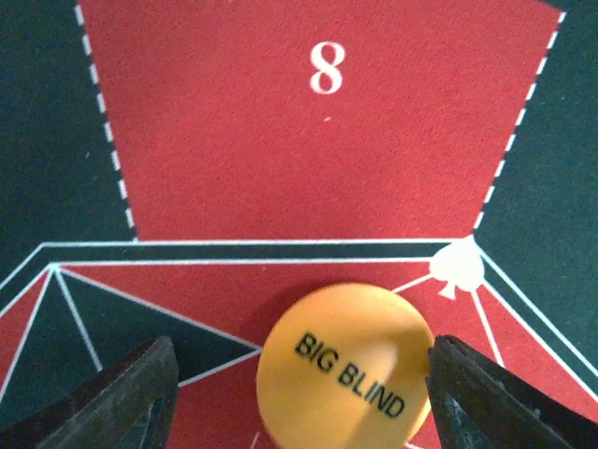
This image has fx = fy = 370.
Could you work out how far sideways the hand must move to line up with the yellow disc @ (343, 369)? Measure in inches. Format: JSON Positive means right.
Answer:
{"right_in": 0.4}
